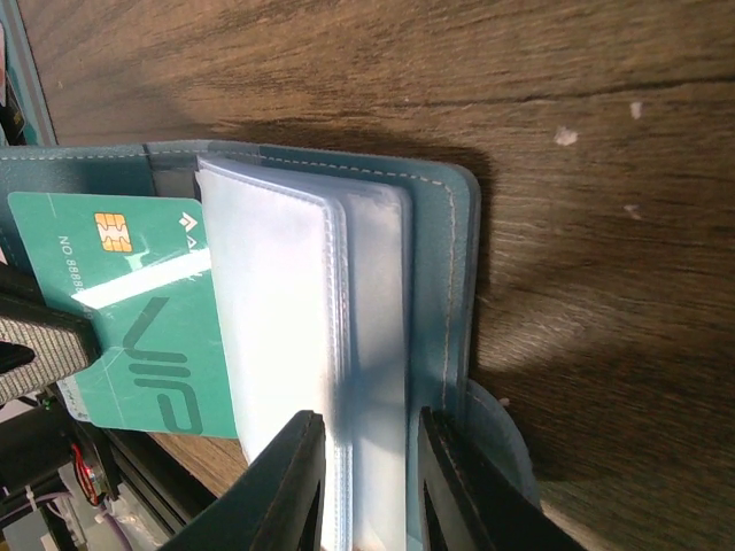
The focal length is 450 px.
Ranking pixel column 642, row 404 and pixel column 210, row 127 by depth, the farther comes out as pixel column 210, row 127.
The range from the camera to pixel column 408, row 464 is 10.0 cm.
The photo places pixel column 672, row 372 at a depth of 6.4 cm.
